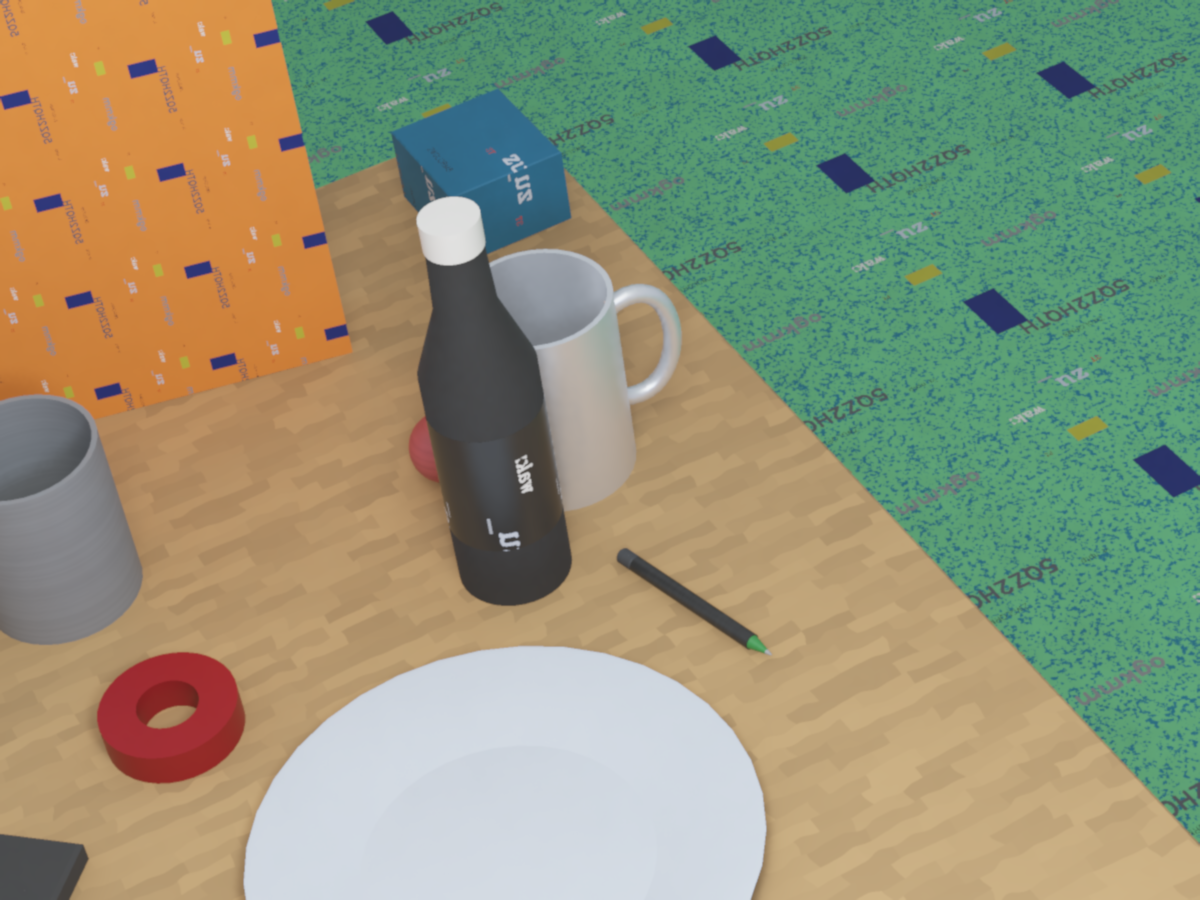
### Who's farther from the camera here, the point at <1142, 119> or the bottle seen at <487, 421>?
the point at <1142, 119>

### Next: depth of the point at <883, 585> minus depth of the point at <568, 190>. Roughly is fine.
-0.3 meters

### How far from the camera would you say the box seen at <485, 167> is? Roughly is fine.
1.6 meters

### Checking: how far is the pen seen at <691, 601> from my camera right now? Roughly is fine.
1.4 meters

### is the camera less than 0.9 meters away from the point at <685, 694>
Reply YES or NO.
NO

